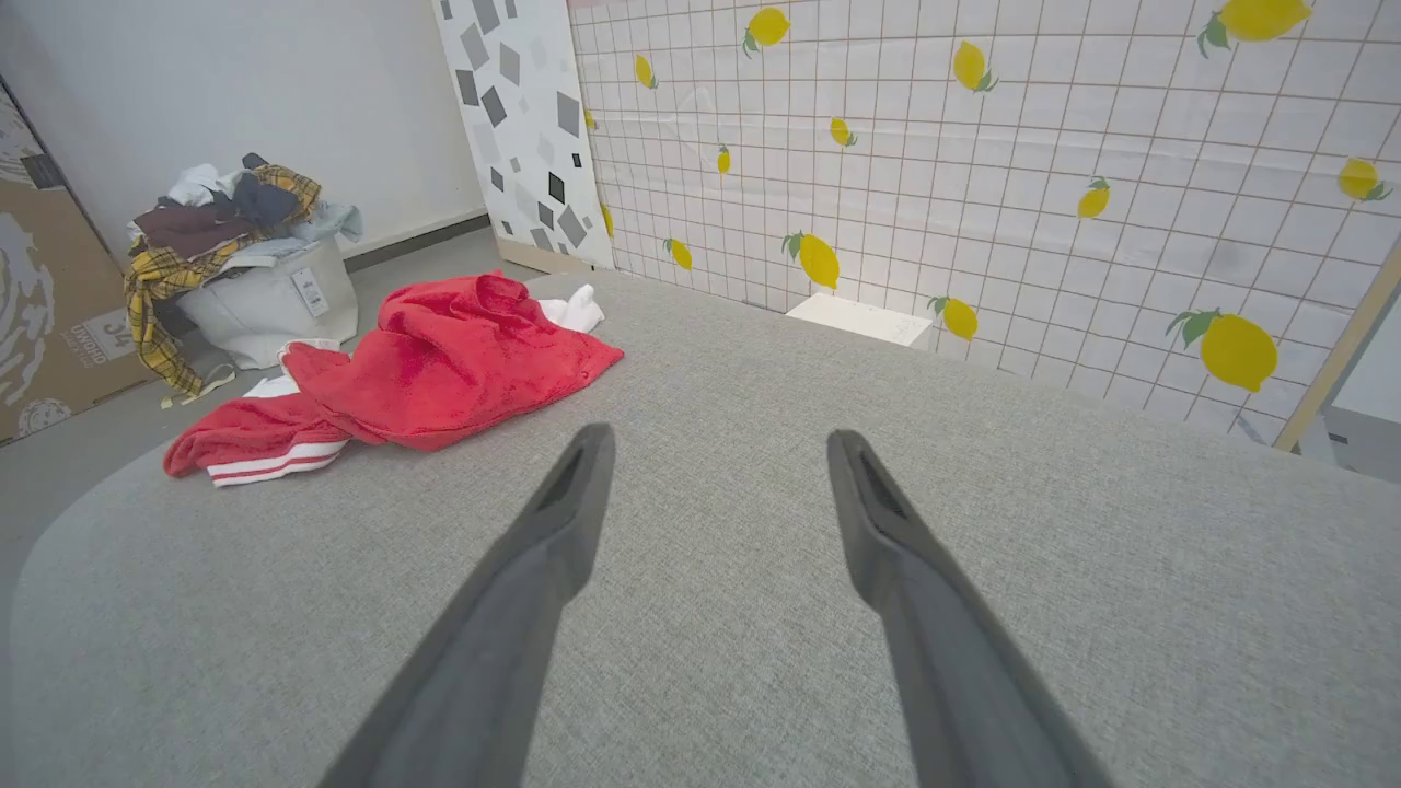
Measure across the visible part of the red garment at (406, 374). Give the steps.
Physical span ≈ 26.3 cm
Edges: (168, 472), (545, 318)
Span in pixels = sqrt((545 - 168)^2 + (472 - 318)^2) = 407 px
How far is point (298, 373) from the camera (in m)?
0.328
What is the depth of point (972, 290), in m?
0.810
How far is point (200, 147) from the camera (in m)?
1.365
